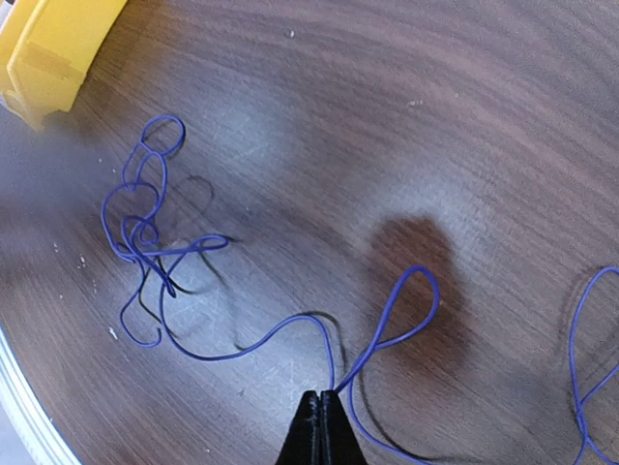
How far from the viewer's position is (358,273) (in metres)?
0.145

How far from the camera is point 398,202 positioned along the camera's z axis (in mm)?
142

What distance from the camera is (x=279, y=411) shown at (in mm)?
151

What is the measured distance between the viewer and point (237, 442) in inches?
6.20

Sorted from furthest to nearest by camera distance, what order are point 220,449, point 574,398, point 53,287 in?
point 53,287, point 220,449, point 574,398

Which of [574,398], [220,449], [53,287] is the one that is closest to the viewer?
[574,398]

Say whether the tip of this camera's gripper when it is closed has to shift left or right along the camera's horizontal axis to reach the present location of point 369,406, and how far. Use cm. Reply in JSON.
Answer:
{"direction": "right", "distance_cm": 2.5}

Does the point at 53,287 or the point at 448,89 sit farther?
the point at 53,287

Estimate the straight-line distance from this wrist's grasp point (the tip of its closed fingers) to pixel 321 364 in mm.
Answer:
56

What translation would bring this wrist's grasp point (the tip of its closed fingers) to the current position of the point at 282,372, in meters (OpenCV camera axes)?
(-0.017, 0.016, 0.060)

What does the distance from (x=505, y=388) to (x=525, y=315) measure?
0.116ft

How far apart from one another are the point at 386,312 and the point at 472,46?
137 millimetres

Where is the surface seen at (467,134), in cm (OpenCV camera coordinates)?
(7.0, -4.4, 13.4)

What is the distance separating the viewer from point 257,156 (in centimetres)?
16.4

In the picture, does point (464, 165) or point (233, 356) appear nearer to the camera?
point (464, 165)

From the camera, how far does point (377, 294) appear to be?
0.142 meters

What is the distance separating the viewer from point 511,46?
12.8 cm

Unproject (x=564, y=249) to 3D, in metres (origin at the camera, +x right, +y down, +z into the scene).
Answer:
(0.112, 0.009, 0.118)

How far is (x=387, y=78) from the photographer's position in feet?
0.480

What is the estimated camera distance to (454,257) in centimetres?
13.3

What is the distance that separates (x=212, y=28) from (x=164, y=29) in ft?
0.163

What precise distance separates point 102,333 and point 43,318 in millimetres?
102

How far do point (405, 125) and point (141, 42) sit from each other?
0.212 meters

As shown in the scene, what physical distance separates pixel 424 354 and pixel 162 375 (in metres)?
0.153

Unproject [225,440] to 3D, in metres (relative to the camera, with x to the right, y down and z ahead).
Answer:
(-0.051, 0.122, 0.160)

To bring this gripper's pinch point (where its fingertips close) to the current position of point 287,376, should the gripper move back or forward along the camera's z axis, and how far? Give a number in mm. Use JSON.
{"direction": "forward", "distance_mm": 59}

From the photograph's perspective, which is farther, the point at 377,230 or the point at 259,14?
the point at 259,14
